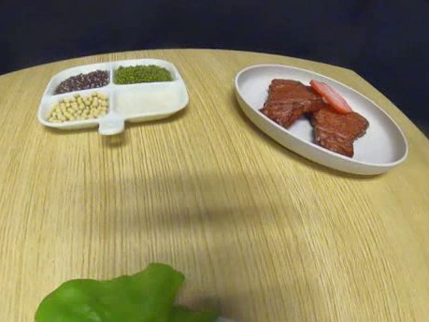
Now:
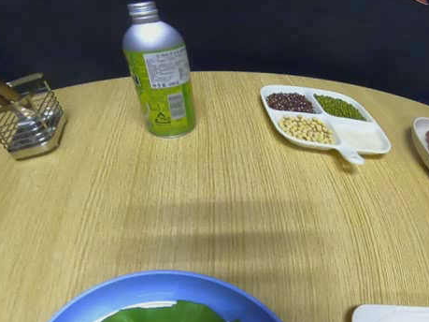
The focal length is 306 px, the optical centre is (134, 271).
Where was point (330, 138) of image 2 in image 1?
[106, 111]
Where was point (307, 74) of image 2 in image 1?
[142, 46]
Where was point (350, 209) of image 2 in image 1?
[96, 192]
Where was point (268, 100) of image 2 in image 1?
[57, 86]
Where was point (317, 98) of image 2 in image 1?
[118, 70]
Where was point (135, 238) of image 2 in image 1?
out of view
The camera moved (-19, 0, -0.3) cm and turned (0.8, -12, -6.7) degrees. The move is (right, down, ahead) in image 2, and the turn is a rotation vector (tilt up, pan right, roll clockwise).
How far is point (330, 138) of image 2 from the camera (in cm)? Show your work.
Match in image 1: (106, 111)
Lens distortion: too large to triangulate
Depth by eye ~ 27.8 cm
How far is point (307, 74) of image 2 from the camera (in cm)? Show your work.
Match in image 1: (142, 46)
Lens distortion: too large to triangulate
Depth by eye ~ 40.2 cm
